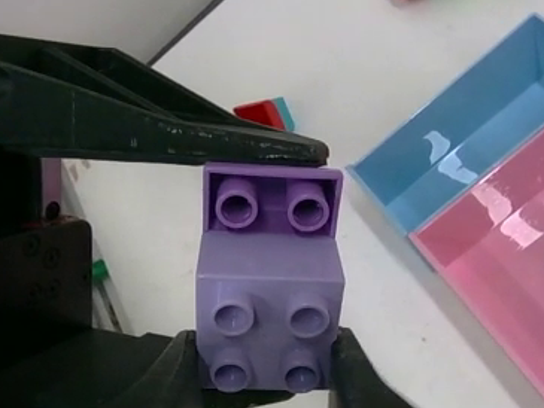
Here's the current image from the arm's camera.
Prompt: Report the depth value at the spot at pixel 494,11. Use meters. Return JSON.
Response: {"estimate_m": 0.511}

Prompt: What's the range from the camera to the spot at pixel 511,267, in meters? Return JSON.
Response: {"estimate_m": 0.407}

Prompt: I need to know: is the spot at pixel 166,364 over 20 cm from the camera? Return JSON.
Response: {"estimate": false}

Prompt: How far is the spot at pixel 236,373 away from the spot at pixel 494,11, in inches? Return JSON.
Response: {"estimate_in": 18.6}

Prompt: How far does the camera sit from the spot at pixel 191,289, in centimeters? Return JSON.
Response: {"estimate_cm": 54.1}

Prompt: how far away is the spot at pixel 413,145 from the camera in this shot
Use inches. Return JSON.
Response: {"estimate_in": 17.3}

